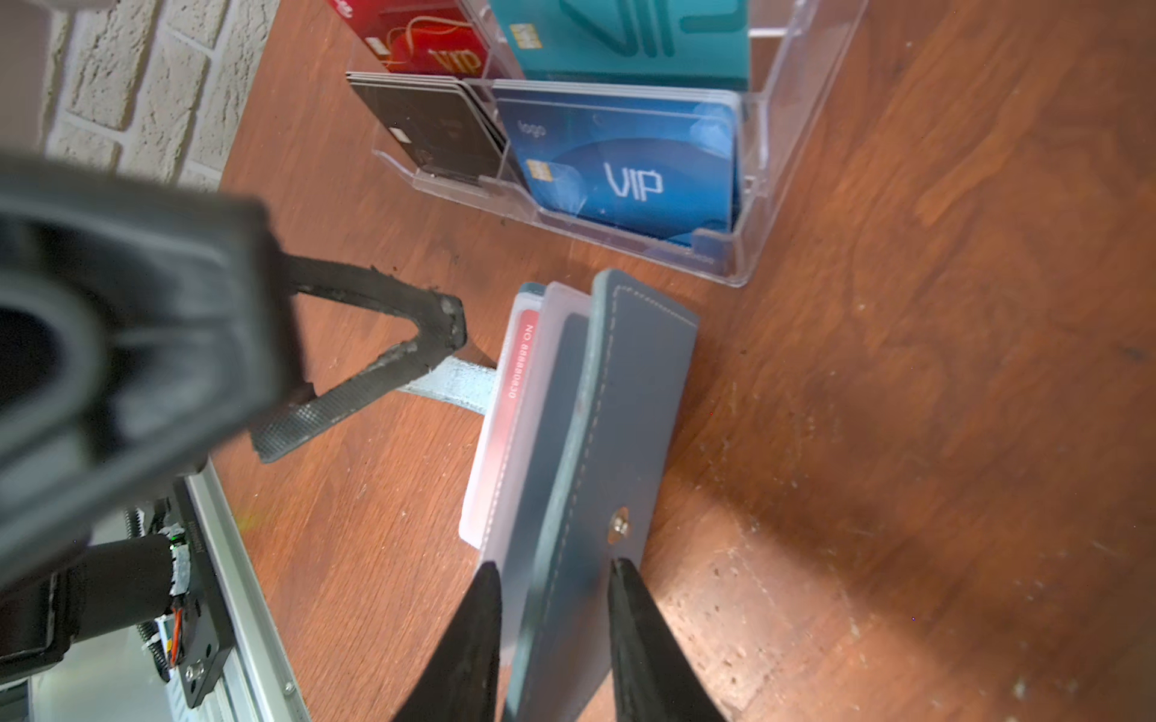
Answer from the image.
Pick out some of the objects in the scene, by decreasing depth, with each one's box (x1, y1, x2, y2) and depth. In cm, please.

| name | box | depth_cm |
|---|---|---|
| black card | [350, 79, 503, 185] | 18.0 |
| red VIP card | [328, 0, 488, 77] | 16.3 |
| blue VIP card | [494, 81, 739, 246] | 12.5 |
| blue VIP card | [491, 0, 750, 91] | 10.8 |

